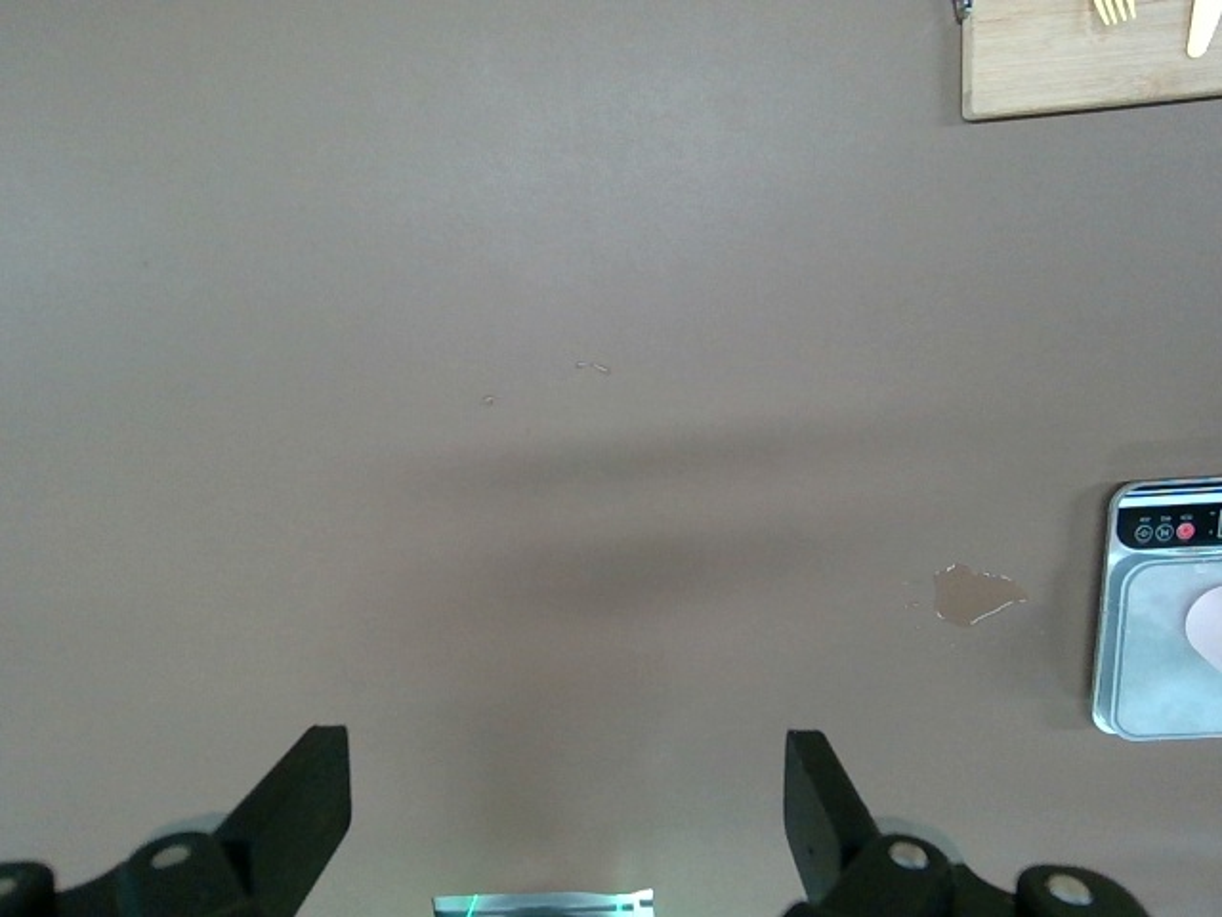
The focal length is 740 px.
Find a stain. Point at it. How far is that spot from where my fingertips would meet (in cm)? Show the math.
Where the fingertips would meet: at (570, 747), depth ≈ 16.4 cm
Stain: at (969, 597), depth ≈ 56.7 cm
Forward = object depth − fingertip depth = 56.7 − 16.4 = 40.3 cm
Right of the fingertips ≈ 28.1 cm
Down from the fingertips ≈ 3.8 cm
Straight-line distance = √(forward² + right² + down²) = √(40.3² + 28.1² + 3.8²) = 49.3 cm
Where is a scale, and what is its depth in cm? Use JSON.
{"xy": [1159, 602], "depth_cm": 52.8}
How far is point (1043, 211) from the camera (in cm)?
49.7
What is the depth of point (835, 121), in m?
0.487
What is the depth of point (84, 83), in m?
0.494
